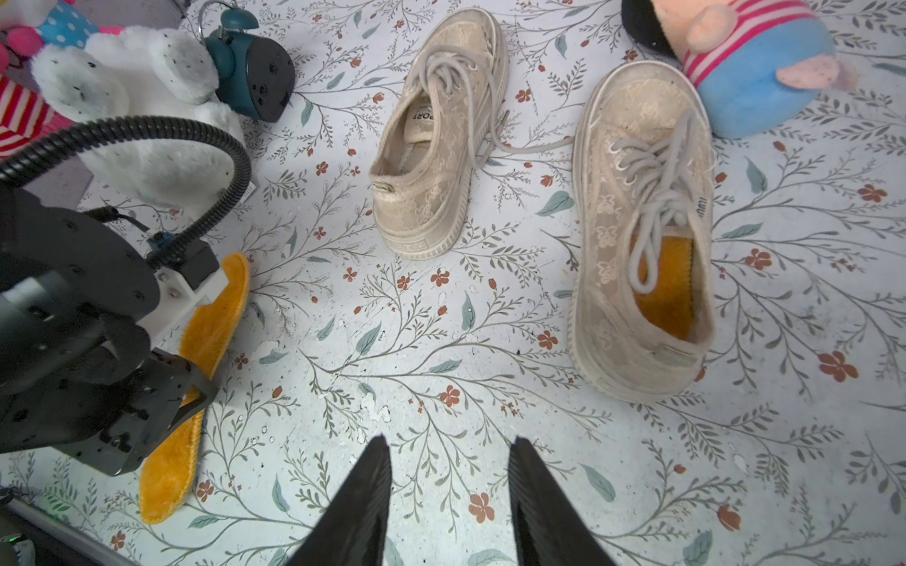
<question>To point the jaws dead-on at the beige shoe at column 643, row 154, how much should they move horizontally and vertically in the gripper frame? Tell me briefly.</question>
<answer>You'd move 5.1 inches right and 2.4 inches up.</answer>
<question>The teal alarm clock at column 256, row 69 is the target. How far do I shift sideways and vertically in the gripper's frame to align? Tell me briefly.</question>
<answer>Move 8.8 inches left and 4.9 inches up.</answer>
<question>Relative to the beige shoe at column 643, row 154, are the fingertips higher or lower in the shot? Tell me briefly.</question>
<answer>In the shot, the fingertips appear lower than the beige shoe at column 643, row 154.</answer>
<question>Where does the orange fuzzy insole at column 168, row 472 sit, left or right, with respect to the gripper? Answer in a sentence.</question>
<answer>With respect to the fingers, the orange fuzzy insole at column 168, row 472 is located on the left.</answer>
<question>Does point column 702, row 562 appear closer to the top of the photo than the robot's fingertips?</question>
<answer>No.</answer>
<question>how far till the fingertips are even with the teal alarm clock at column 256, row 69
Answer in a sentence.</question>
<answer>The teal alarm clock at column 256, row 69 lies ahead of the gripper tips, along the gripper axis, by 14.0 inches.</answer>
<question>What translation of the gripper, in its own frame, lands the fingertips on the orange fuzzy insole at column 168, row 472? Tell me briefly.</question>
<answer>Go 9.7 inches left, 7.0 inches down and 4.4 inches forward.</answer>
